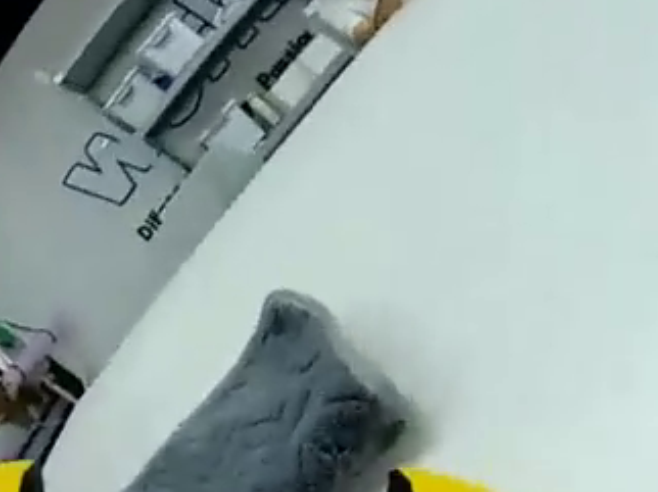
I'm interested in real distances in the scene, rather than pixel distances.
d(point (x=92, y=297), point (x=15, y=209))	0.85 metres
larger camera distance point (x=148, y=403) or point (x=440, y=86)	Point (x=148, y=403)
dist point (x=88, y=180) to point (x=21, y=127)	0.65 metres
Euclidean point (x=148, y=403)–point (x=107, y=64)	2.51 metres
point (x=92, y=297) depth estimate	2.64 metres
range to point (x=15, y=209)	2.37 metres
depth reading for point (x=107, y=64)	2.27 metres
